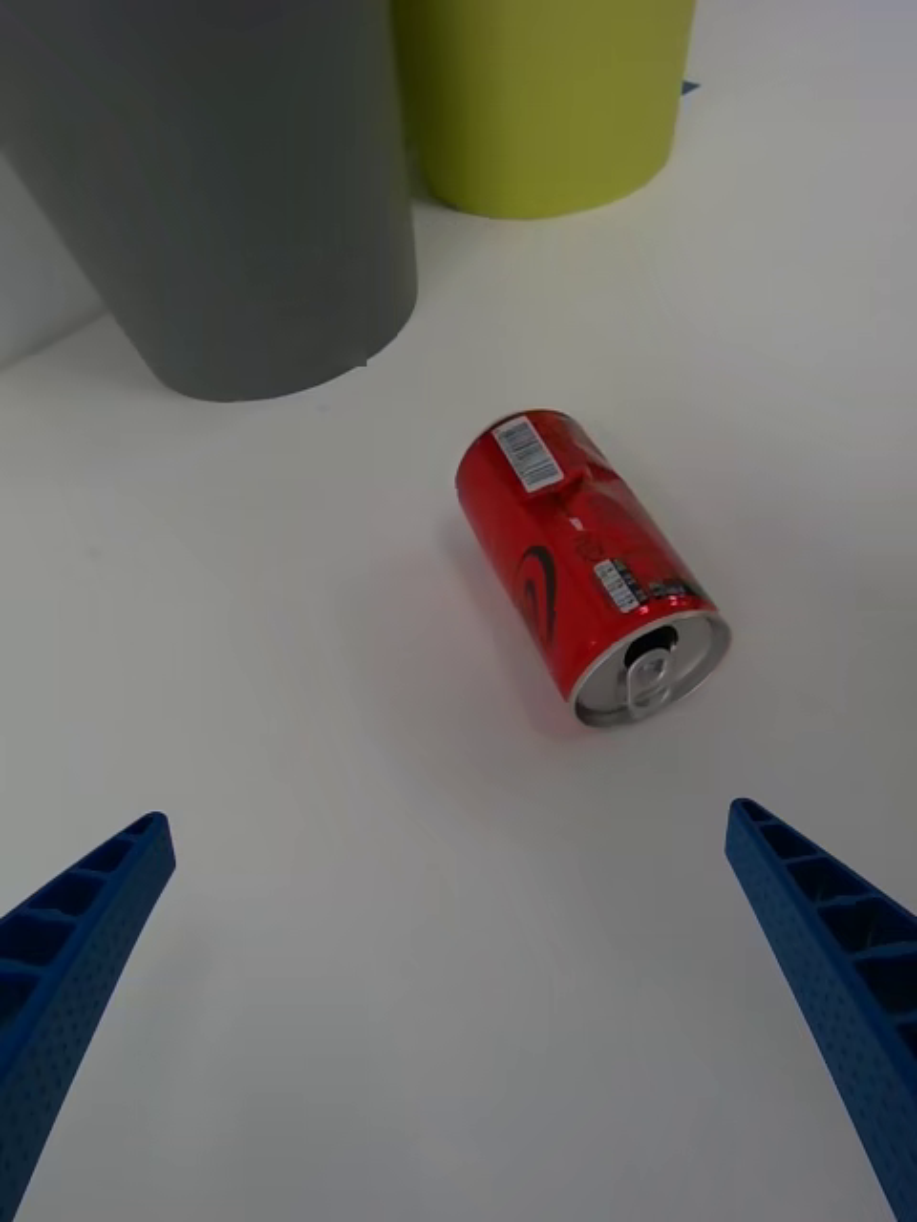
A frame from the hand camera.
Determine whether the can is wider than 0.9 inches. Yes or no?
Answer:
Yes.
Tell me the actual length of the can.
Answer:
About 4.4 inches.
